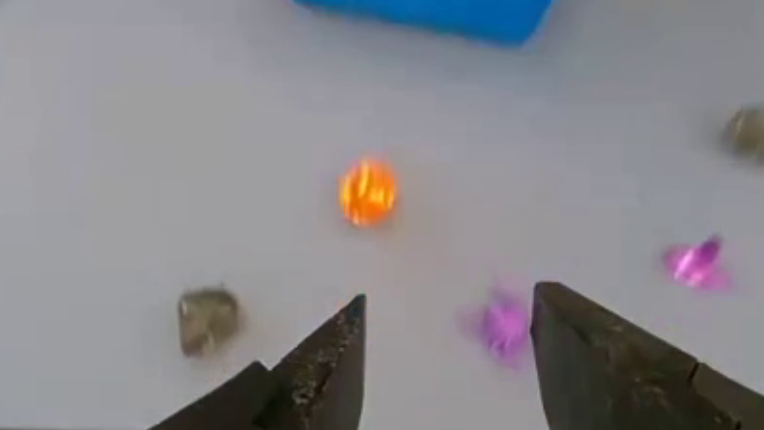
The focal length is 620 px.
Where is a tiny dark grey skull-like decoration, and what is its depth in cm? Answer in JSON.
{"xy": [755, 125], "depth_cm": 26.3}
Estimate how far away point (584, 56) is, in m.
0.305
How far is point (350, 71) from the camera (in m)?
0.296
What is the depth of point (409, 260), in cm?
23.6
